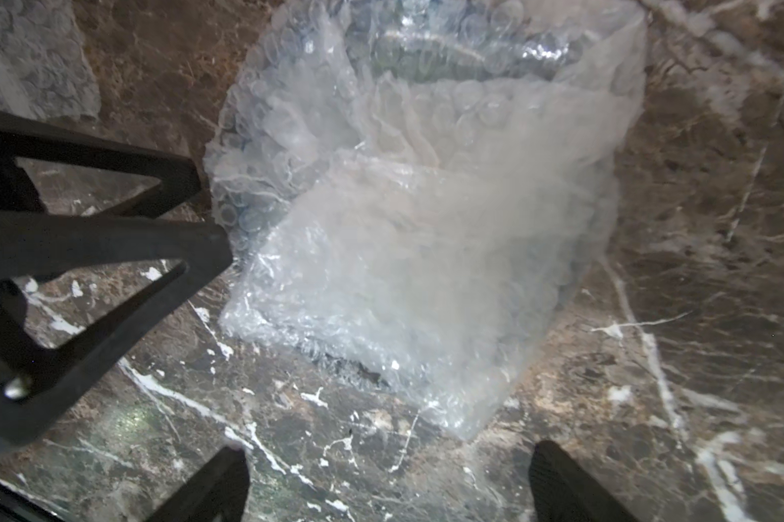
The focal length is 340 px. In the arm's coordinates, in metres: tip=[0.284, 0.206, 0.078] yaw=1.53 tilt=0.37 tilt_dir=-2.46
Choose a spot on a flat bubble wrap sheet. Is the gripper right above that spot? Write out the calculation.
Flat bubble wrap sheet: at (0, 37)
Spot straight below the gripper: (425, 355)
Offset right in the picture ≈ -0.225 m
Offset up in the picture ≈ 0.143 m
Picture right, in the arm's axes = (cos(yaw), sin(yaw)) = (cos(1.53), sin(1.53)) = (0.041, 0.999)
Picture up, in the arm's axes = (-sin(yaw), cos(yaw)) = (-0.999, 0.041)
Move = offset right × picture right + offset up × picture up = -0.225 × (0.041, 0.999) + 0.143 × (-0.999, 0.041) = (-0.152, -0.219) m
Goal = tip + move = (0.284, 0.206) + (-0.152, -0.219) = (0.132, -0.013) m
Distance to move = √((-0.152)² + (-0.219)²) = 0.267 m
Lined up (within 0.02 m)? 0.267 ≥ 0.02, so no
